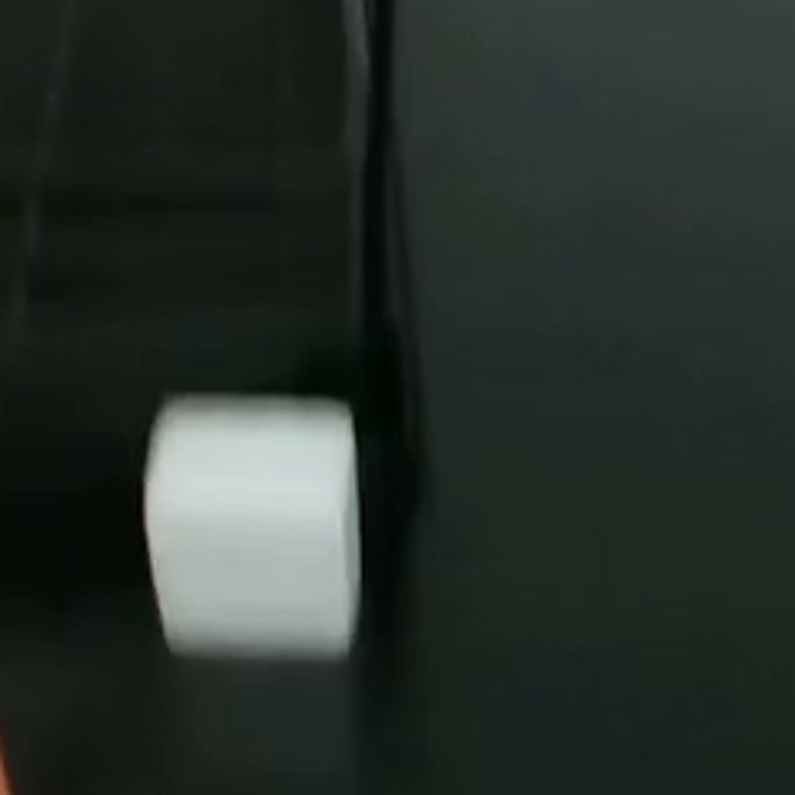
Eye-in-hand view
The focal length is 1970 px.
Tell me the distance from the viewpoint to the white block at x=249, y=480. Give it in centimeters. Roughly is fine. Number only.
36

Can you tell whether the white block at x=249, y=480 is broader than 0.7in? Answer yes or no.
Yes.

